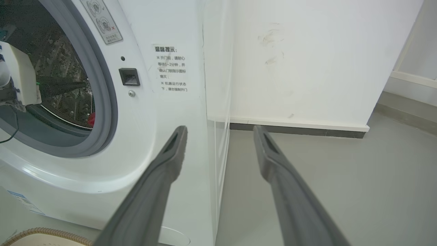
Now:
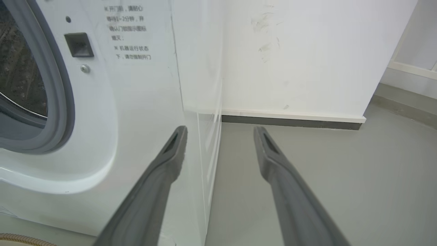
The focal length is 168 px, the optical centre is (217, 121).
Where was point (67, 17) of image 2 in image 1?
[122, 56]
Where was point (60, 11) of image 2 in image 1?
[117, 52]
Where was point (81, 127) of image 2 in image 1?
[120, 137]
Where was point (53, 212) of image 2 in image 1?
[82, 209]
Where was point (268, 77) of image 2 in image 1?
[274, 87]
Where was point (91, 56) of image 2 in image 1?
[138, 85]
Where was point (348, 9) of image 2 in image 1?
[349, 26]
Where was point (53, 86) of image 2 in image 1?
[103, 105]
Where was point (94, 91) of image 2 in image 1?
[136, 110]
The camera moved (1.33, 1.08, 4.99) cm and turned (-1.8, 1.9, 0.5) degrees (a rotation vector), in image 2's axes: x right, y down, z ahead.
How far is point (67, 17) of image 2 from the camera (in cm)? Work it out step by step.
Match in image 1: (122, 56)
Lens distortion: too large to triangulate
Depth by eye ≈ 14.1 cm
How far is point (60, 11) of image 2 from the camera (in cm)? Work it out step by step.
Match in image 1: (117, 52)
Lens distortion: too large to triangulate
Depth by eye ≈ 13.9 cm
